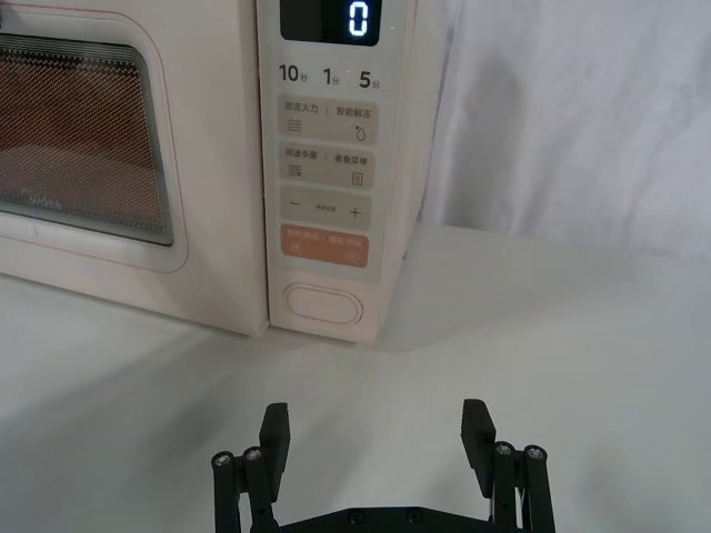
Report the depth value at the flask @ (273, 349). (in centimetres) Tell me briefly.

I can't answer that: there isn't a flask in the photo.

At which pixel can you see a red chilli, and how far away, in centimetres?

I can't find the red chilli in this picture.

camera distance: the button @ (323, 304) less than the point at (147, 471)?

No.

